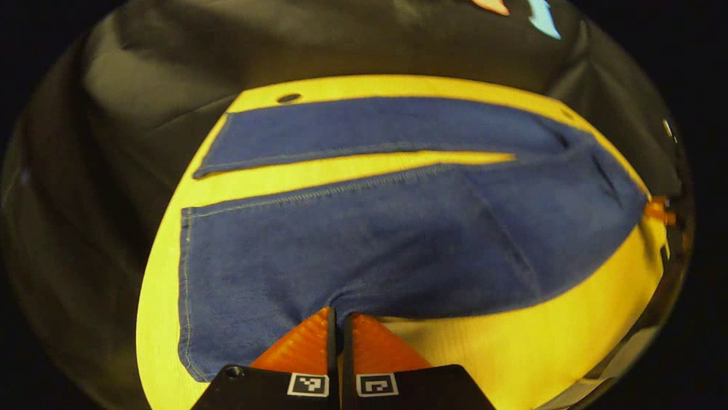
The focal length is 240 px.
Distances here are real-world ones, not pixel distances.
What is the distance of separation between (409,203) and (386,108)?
0.211m

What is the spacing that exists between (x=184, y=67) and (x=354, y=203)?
543 millimetres

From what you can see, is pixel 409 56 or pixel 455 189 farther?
pixel 409 56

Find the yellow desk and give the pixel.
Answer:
[556,360]

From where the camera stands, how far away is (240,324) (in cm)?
12.4

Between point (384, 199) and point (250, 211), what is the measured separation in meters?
0.124

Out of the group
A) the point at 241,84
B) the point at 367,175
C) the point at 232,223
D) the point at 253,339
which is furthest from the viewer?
the point at 241,84

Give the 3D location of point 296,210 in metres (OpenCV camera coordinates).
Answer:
(-0.060, 0.005, 0.200)

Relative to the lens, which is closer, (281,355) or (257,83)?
(281,355)

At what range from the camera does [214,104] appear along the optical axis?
1.426ft

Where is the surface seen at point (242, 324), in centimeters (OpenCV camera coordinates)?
(-8.1, 9.1, 12.4)

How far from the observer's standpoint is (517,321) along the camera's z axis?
0.132 metres

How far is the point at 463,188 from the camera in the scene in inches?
8.83

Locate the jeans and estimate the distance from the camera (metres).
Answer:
[388, 235], 0.183 metres

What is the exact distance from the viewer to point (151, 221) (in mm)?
464

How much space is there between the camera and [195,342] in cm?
10.6

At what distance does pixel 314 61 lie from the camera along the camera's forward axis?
43.1 centimetres

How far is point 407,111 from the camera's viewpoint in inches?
13.17

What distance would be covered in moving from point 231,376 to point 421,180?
23.0 centimetres

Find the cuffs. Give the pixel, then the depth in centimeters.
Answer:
(212, 163), 24.7 centimeters
